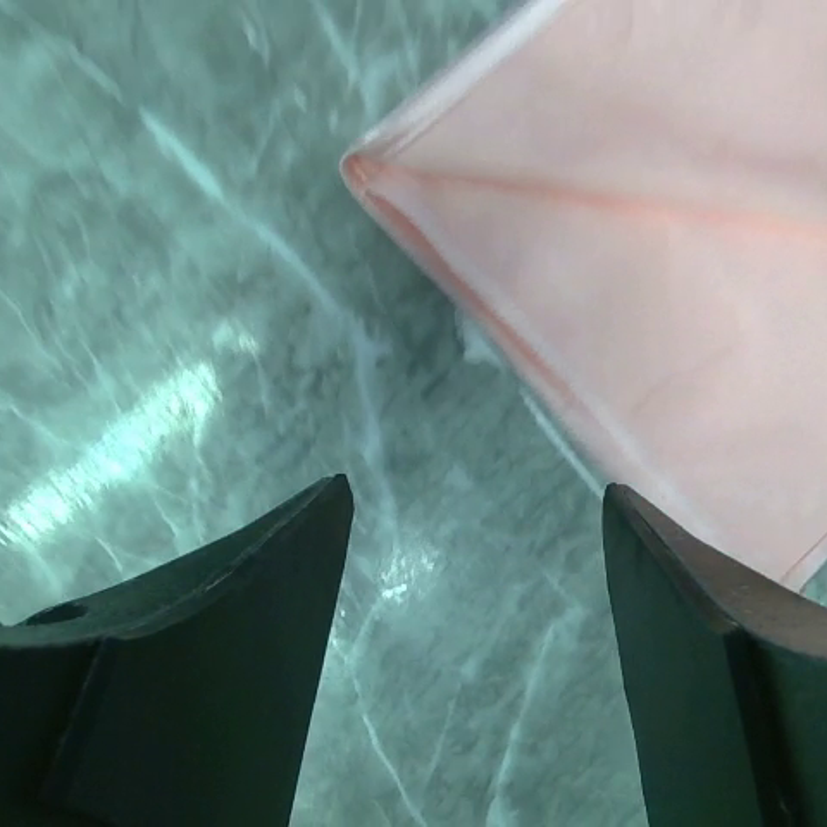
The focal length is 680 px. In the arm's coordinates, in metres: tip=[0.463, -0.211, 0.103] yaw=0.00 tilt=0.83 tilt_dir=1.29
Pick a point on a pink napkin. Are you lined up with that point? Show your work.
Pink napkin: at (750, 228)
Spot straight below the gripper: (410, 442)
Gap right in the picture ≈ 0.134 m
Gap up in the picture ≈ 0.082 m
Picture right, in the arm's axes = (cos(yaw), sin(yaw)) = (cos(0.00), sin(0.00)) = (1.000, 0.000)
Picture up, in the arm's axes = (-sin(yaw), cos(yaw)) = (0.000, 1.000)
Move = gap right × picture right + gap up × picture up = 0.134 × (1.000, 0.000) + 0.082 × (0.000, 1.000) = (0.134, 0.082) m
Target = tip + move = (0.463, -0.211) + (0.134, 0.082) = (0.597, -0.129) m
Distance to move = √(0.134² + 0.082²) = 0.157 m
Lined up (within 0.02 m)? 0.157 ≥ 0.02, so no
